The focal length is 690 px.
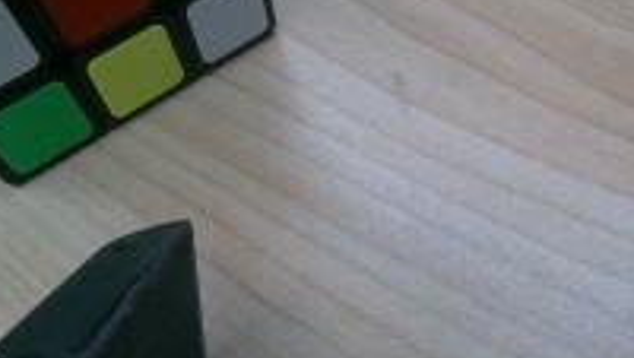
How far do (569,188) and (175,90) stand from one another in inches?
2.88

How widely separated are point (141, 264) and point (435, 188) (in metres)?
0.06

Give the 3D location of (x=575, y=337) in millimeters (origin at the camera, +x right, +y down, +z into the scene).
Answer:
(39, 24, 100)

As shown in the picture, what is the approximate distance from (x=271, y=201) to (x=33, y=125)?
1.58 inches

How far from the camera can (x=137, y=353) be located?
71 millimetres

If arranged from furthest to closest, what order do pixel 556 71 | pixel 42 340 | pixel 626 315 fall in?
pixel 556 71 > pixel 626 315 > pixel 42 340

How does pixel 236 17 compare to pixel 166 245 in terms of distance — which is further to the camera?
pixel 236 17

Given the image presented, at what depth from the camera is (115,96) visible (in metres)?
0.12

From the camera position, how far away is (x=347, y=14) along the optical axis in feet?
0.46

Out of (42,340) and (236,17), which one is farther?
(236,17)

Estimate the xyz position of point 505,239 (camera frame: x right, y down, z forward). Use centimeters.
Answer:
(3.1, 1.0, 11.0)

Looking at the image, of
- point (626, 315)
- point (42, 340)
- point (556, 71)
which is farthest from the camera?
point (556, 71)

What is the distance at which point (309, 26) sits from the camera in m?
0.14

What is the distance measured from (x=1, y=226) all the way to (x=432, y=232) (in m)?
0.07

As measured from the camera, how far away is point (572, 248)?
0.11 meters

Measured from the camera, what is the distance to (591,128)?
0.391 feet

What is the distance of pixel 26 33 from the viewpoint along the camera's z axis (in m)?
0.11

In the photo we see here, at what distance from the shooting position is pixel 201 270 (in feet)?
0.37

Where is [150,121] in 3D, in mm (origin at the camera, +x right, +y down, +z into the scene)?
(-29, -10, 130)

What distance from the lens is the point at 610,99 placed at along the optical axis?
122 millimetres

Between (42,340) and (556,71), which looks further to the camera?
(556,71)

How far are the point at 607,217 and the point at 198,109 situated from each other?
7.5 centimetres

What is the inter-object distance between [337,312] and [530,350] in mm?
30
